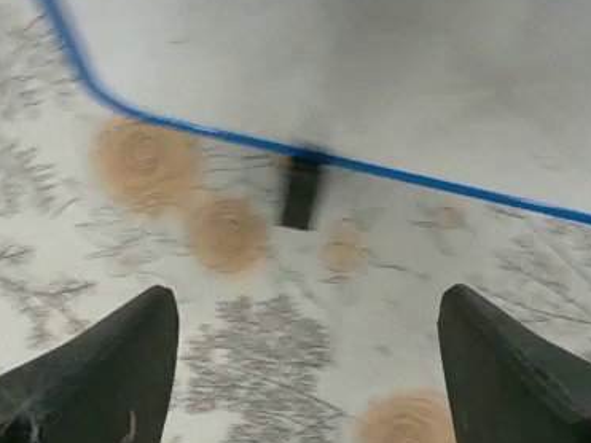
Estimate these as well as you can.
Camera-to-spot at pixel x=32, y=252 range, in centimeters? Leave out the unit.
Answer: 26.2
Camera-to-spot at pixel x=344, y=399 range, in centimeters? Leave out the unit.
Answer: 26.2
Camera-to-spot at pixel x=230, y=411 range, in centimeters? Leave out the unit.
Answer: 26.5
Camera-to-spot at pixel x=550, y=415 range, in centimeters? Leave out the unit.
Answer: 8.1
Camera-to-spot at pixel x=317, y=333 range, in centimeters? Leave out the unit.
Answer: 26.0
